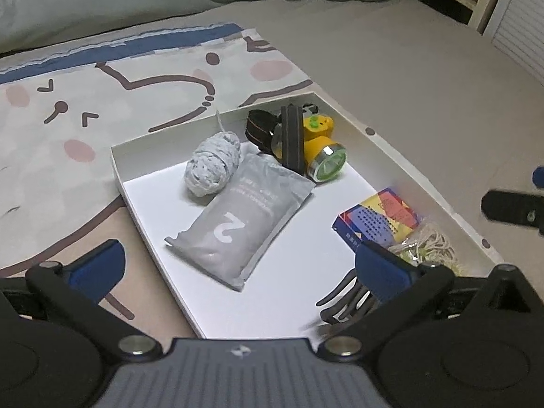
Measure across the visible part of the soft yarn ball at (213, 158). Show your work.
Actual size ≈ 4.6 cm
Endpoints: (196, 148), (235, 171)
Size in the image = √((235 − 196)² + (171 − 148)²) = 45 px
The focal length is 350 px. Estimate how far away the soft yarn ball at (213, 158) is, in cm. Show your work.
Depth = focal length × actual size / size in the image = 350 × 4.6 / 45 = 35.8 cm
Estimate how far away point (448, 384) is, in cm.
4.3
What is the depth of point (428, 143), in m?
0.498
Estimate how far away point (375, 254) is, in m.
0.121
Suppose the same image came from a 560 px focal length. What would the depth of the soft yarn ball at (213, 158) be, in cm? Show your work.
Depth = focal length × actual size / size in the image = 560 × 4.6 / 45 = 57.2 cm
